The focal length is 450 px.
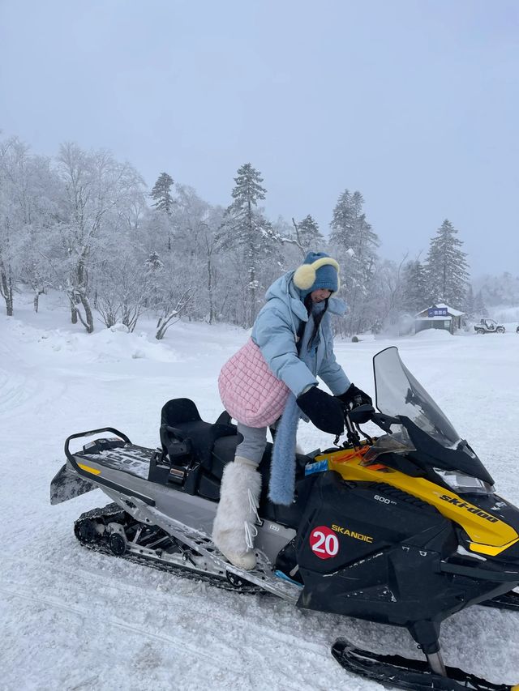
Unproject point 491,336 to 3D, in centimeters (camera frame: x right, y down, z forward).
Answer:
(1433, -55, 2798)

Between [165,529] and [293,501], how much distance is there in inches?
36.8

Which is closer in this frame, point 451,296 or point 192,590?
point 192,590

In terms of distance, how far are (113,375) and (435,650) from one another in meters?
9.36

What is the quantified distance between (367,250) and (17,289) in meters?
31.8

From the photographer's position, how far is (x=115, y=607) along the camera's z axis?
259 centimetres

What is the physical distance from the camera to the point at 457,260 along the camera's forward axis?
49719 millimetres

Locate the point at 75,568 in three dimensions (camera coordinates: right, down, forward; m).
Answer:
(-1.21, 1.47, 2.98)

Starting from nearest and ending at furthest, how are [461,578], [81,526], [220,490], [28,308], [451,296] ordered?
1. [461,578]
2. [220,490]
3. [81,526]
4. [28,308]
5. [451,296]

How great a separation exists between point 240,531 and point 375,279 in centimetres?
4878

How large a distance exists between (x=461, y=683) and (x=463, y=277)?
53826 mm

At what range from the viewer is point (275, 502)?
97.7 inches

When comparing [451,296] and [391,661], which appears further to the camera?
[451,296]

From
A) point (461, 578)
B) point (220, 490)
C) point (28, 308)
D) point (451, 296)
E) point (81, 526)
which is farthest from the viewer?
point (451, 296)

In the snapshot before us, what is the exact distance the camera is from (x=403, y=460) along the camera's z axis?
2289 mm

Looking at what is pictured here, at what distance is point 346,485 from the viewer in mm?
2352

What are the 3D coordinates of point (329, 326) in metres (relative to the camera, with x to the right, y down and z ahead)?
(0.44, -0.12, 2.84)

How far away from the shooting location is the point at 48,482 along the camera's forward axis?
437 centimetres

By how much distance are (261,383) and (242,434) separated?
341 millimetres

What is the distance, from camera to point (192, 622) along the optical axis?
2471 mm

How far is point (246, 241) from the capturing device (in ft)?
118

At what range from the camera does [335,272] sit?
259 cm

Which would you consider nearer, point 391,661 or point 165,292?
point 391,661
